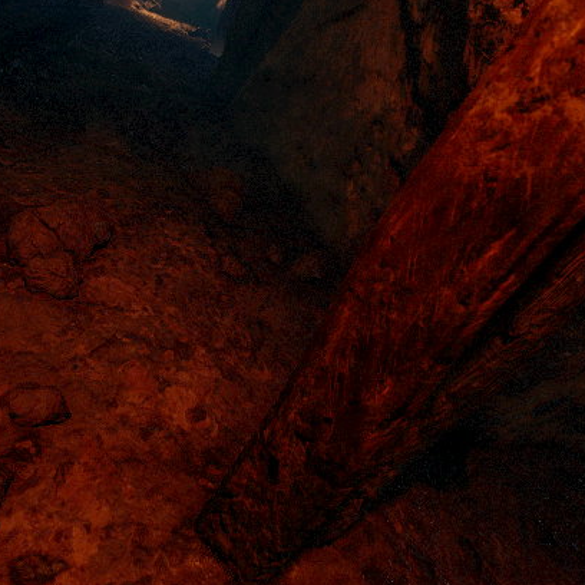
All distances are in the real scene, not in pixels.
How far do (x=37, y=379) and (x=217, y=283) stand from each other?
105 cm

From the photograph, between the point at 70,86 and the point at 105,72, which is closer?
the point at 70,86

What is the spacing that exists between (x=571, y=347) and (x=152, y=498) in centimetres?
191

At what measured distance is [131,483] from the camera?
1.51 m

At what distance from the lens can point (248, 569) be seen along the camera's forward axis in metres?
1.34

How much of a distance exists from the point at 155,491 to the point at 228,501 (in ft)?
1.08

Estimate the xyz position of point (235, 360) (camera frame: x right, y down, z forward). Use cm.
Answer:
(-28, 31, 217)

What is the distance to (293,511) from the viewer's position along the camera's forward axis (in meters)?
1.19

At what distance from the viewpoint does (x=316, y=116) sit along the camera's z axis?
12.0 feet

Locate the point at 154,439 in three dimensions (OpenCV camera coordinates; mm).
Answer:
(-506, 522, 1659)

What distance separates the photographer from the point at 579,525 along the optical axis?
8.18 ft

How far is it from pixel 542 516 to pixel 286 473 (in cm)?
178

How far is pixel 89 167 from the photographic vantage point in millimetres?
2669

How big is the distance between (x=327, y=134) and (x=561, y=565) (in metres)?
2.85

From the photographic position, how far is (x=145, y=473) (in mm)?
1568

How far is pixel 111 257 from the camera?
2094 millimetres

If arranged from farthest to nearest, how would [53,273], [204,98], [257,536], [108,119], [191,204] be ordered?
1. [204,98]
2. [108,119]
3. [191,204]
4. [53,273]
5. [257,536]

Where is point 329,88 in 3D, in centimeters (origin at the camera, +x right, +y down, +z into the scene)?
(28, -164, 359)

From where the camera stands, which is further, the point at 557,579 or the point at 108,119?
the point at 108,119

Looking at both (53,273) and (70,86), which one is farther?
(70,86)

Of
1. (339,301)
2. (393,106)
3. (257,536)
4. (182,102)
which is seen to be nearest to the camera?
(339,301)

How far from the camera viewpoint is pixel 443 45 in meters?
2.46

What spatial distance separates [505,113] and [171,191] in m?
2.40
